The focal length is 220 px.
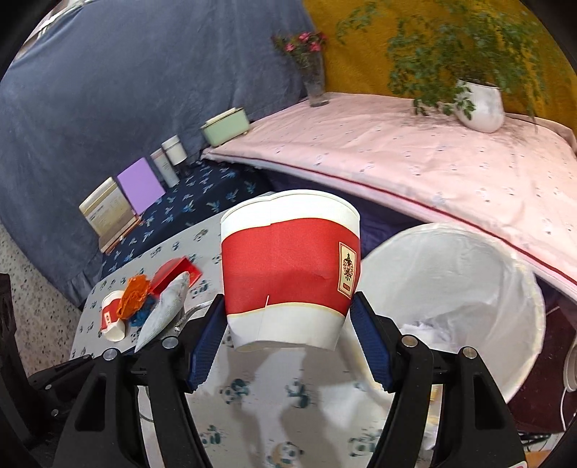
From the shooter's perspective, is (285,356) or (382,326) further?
(285,356)

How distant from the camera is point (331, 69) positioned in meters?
0.852

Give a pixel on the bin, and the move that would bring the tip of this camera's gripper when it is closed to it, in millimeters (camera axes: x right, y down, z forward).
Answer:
(468,273), offset (268, 11, 126)

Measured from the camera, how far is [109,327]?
0.284 meters

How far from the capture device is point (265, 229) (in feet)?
0.374

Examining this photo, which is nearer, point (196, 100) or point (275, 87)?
point (196, 100)

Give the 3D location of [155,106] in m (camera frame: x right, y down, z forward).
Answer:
(-0.581, -0.586, 0.704)

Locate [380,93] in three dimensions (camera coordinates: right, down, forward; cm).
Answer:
(42.0, -68.9, 80.7)

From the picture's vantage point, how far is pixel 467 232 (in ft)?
0.745

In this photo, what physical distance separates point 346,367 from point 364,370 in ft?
0.074

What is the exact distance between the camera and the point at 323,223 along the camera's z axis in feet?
0.373

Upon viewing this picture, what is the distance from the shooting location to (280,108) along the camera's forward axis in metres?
1.032

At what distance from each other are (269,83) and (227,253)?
1.138 metres

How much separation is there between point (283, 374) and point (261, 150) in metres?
0.537

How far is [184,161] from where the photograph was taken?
919mm

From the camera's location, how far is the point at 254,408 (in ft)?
0.592

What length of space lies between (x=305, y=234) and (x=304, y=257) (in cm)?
1.3

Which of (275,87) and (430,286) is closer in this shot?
(430,286)
